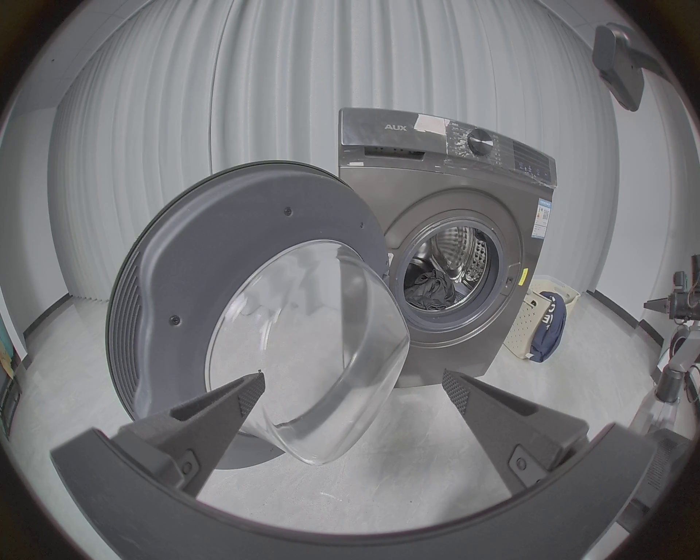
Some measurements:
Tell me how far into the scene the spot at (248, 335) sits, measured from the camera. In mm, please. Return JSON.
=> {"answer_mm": 145}
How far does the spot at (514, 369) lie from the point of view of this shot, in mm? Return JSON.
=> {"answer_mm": 652}
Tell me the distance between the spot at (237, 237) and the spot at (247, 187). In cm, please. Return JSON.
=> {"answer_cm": 4.0}
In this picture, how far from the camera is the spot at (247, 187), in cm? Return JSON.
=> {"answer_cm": 12.5}
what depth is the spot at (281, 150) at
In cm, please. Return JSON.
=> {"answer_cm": 71.9}
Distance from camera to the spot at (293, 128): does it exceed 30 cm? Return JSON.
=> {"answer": true}
